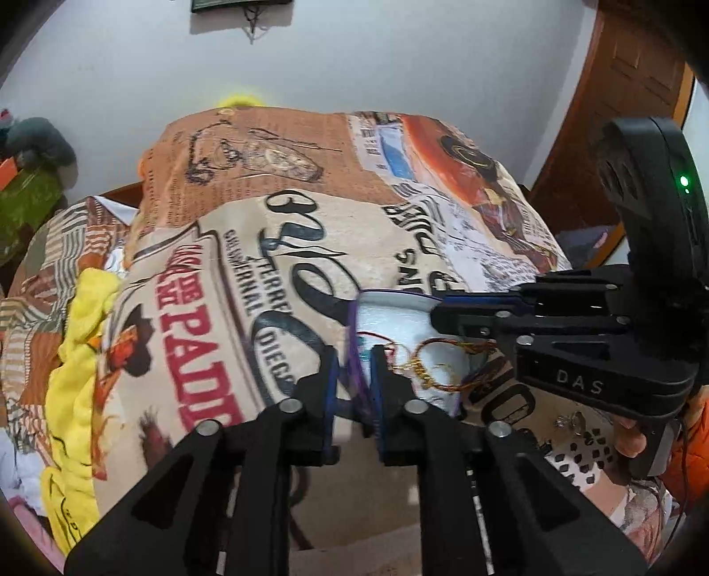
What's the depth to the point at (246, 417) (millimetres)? ~134 mm.
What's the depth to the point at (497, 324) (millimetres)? ~117 mm.
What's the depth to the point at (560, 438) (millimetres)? ~125 mm.
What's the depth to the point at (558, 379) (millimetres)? ~75 mm.
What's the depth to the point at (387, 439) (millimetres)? ~69 mm.
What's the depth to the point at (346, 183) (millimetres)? ~378 mm.
